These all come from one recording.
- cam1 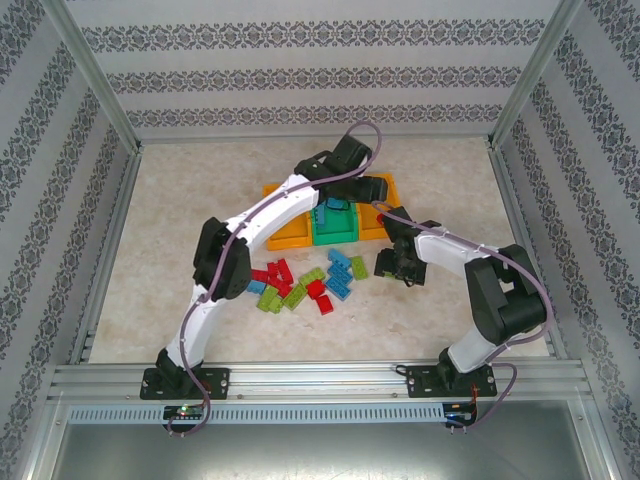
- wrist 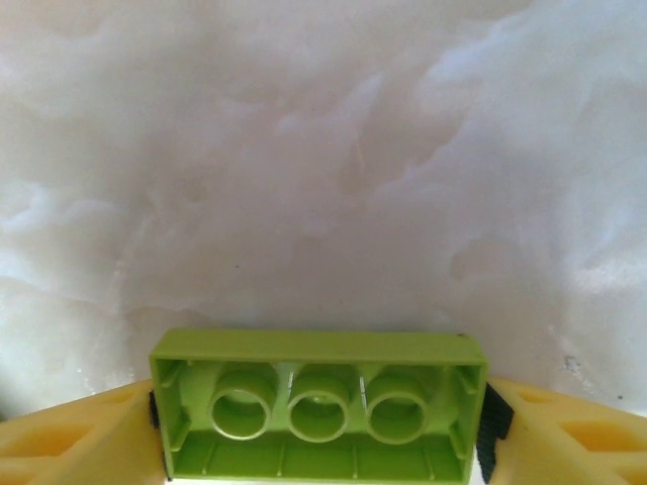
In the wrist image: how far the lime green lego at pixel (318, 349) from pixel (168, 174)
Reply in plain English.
The estimated distance from pixel (168, 174) to the lime green lego at pixel (318, 349) is 1.8 in.
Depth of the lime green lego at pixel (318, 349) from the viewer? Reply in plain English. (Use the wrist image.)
The z-distance from the camera to the lime green lego at pixel (318, 349) is 3.1 in.
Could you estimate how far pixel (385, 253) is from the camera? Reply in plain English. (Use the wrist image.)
From the lens, pixel (385, 253) is about 3.2 in away.
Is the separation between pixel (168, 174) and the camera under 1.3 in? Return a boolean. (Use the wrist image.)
false
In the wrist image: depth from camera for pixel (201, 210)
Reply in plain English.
Pixel (201, 210) lies at roughly 3.2 in from the camera.
